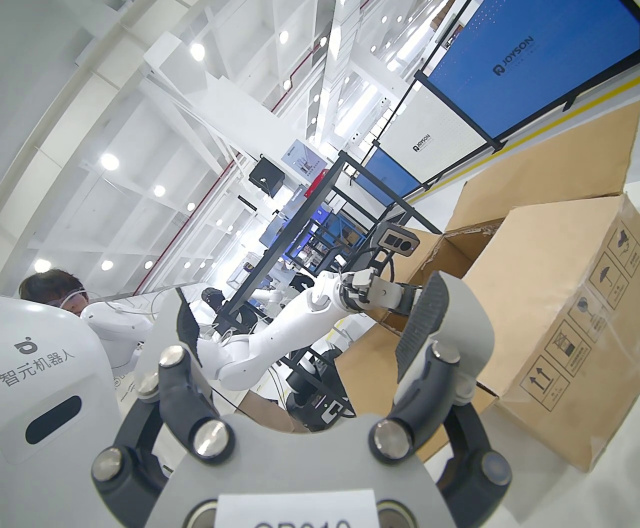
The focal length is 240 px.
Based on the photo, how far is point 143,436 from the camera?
70mm

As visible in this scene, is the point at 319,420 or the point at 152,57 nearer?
the point at 319,420

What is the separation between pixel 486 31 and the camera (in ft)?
5.128

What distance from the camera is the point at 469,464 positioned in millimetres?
65

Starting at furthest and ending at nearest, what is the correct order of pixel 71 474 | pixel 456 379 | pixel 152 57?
pixel 152 57
pixel 71 474
pixel 456 379

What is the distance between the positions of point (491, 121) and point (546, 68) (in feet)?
2.101

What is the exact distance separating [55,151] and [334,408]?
4751 millimetres

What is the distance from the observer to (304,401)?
143.4 centimetres

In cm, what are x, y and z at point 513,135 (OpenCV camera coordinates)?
(190.6, -125.9, 212.2)

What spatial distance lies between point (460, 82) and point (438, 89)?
0.225 metres

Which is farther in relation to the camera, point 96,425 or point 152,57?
point 152,57

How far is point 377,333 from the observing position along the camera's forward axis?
0.437m

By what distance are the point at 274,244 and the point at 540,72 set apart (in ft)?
7.934

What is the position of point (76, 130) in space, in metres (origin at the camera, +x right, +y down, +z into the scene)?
(-3.269, -1.920, 3.076)

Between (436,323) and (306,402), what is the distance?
1.540m

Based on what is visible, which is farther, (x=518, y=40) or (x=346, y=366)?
(x=518, y=40)

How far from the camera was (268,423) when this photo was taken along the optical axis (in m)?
0.852

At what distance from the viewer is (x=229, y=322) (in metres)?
0.870

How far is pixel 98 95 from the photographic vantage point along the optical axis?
3.066 meters

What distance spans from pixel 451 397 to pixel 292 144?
13.552ft

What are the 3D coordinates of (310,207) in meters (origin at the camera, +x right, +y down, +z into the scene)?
(-0.009, -0.230, 0.951)

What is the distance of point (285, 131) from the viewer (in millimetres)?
3675

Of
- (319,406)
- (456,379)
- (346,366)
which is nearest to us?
(456,379)
